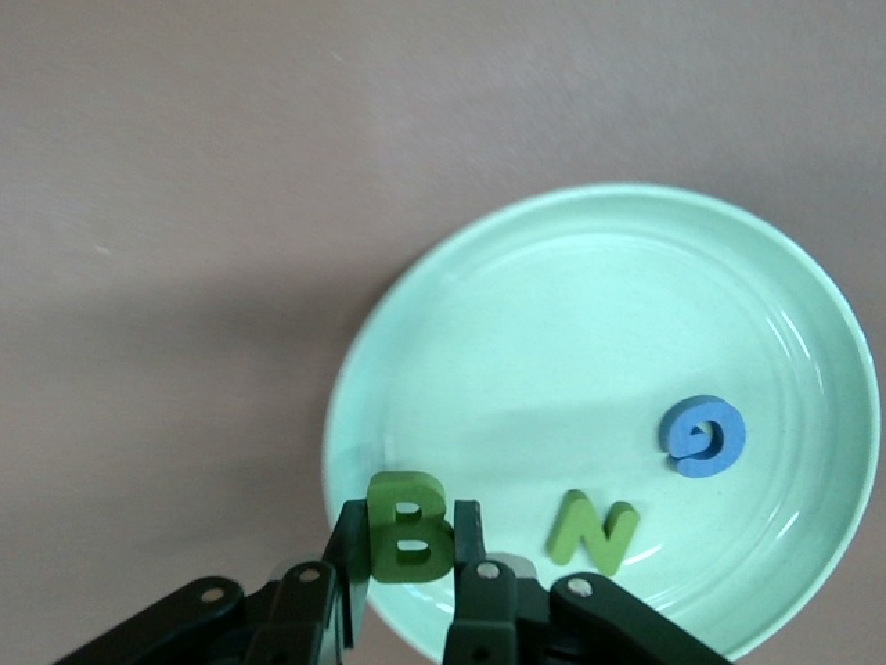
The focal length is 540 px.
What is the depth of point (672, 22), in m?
0.183
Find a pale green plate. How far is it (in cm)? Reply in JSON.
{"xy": [518, 370], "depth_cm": 20.4}
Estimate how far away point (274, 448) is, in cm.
21.2
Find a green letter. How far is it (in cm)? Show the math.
Pixel: (410, 541)
Edges: (407, 472), (414, 580)
Apparent span = sqrt((414 - 407)^2 + (580 - 472)^2) = 108 px
Physical span ≈ 3.1 cm
Depth = focal length * physical span / apparent span = 540 * 3.1 / 108 = 15.5 cm
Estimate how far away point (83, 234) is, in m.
0.192
